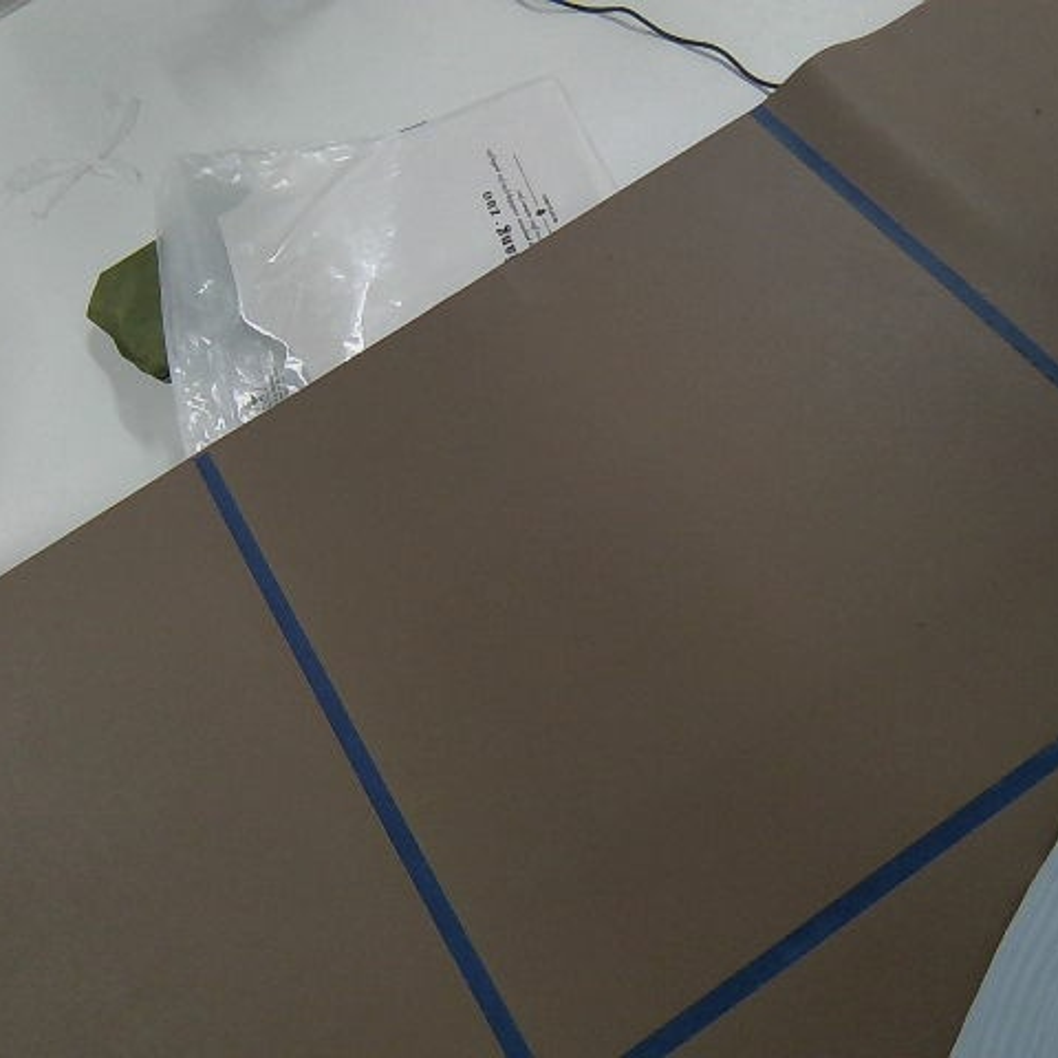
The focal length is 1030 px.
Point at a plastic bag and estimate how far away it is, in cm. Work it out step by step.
Location: (300, 254)
Endpoints: (163, 320), (557, 86)
Span in the image = sqrt((557 - 163)^2 + (320 - 86)^2) = 458 px
Actual span ≈ 36.0 cm
Depth = focal length * actual span / span in the image = 1030 * 36.0 / 458 = 81.0 cm
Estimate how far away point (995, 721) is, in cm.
46.1
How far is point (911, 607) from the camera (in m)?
0.489
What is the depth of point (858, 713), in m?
0.473
